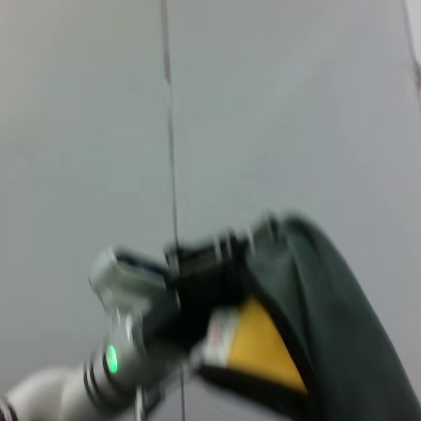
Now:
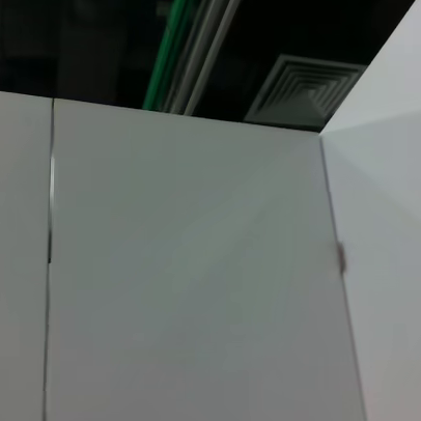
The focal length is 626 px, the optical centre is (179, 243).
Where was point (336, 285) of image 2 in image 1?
[415, 103]
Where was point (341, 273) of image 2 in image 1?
[419, 90]
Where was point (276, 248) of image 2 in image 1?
[362, 70]
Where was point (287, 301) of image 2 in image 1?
[372, 114]
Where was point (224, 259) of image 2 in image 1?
[317, 78]
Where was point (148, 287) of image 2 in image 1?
[253, 99]
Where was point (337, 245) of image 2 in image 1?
[415, 65]
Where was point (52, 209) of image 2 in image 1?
[169, 32]
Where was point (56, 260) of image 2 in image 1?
[174, 79]
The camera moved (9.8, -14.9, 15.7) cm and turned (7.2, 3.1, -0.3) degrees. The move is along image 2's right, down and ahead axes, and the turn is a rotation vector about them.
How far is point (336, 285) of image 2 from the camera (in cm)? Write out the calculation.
Same point in image 1: (415, 103)
Lens distortion: small
Without the rotation = (415, 103) rotated by (-7.2, -3.1, 0.3) degrees = (373, 187)
Disparity in y = 187 - 285 = -98 px
Pixels from centre = 187 - 243 = -56 px
Depth = (focal length · move down - pixels from centre · move ahead) / disparity = (626 · (-14.9) - (-56) · 15.7) / (-98) = (-9327.4 - (-879.2)) / (-98) = -8448.2 / (-98) = 86.2 cm
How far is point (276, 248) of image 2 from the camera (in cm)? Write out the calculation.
Same point in image 1: (362, 70)
Lens distortion: small
Without the rotation = (362, 70) rotated by (-7.2, -3.1, 0.3) degrees = (322, 155)
Disparity in y = 155 - 248 = -93 px
Pixels from centre = 155 - 243 = -88 px
Depth = (focal length · move down - pixels from centre · move ahead) / disparity = (626 · (-14.9) - (-88) · 15.7) / (-93) = (-9327.4 - (-1381.6)) / (-93) = -7945.8 / (-93) = 85.4 cm
